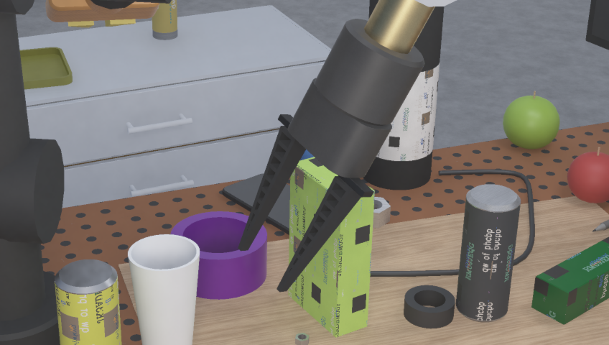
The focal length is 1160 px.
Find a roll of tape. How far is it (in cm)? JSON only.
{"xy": [429, 314], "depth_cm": 115.1}
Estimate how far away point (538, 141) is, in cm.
150.9
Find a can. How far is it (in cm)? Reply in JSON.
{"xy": [487, 252], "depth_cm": 112.9}
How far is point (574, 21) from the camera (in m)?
4.429
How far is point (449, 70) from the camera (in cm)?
394.9
